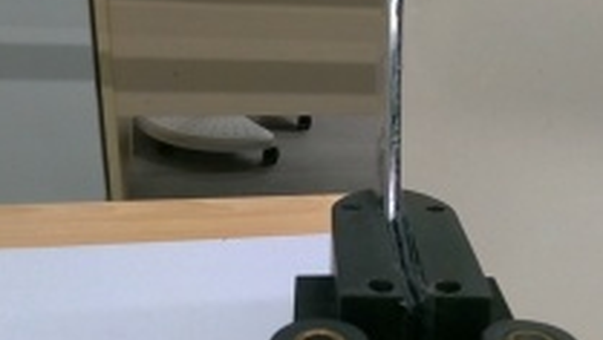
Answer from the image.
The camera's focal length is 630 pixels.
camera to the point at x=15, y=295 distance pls Roughly 32.7 centimeters
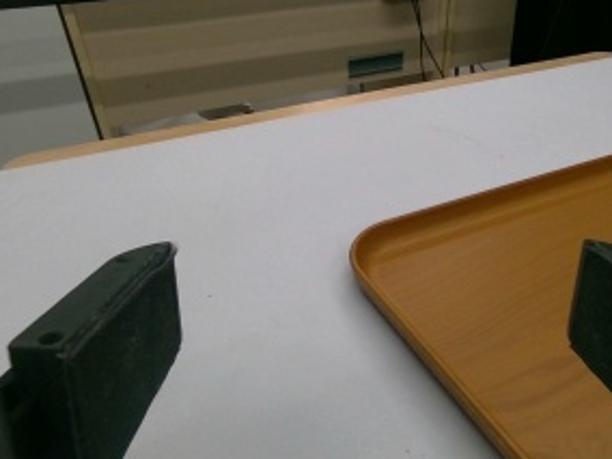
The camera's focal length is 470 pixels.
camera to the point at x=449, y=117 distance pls Roughly 41.6 centimeters
